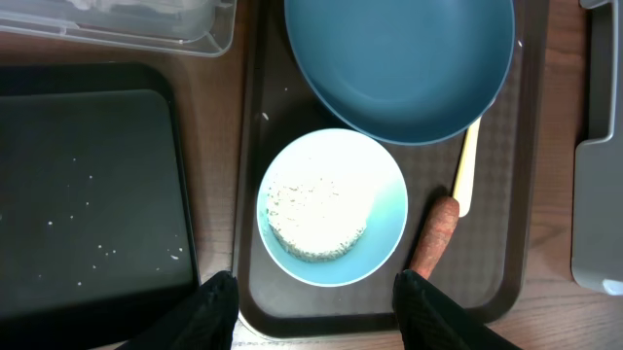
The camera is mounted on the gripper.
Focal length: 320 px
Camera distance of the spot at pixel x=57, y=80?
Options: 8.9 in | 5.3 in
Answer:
8.9 in
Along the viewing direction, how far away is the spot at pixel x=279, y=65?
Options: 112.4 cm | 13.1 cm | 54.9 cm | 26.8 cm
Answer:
26.8 cm
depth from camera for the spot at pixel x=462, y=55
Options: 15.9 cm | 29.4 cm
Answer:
29.4 cm
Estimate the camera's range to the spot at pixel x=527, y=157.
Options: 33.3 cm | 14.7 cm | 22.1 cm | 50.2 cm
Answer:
33.3 cm
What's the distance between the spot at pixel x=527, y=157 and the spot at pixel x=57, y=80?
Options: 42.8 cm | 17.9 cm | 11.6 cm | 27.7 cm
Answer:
42.8 cm
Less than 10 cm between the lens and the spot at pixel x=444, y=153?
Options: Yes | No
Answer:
No
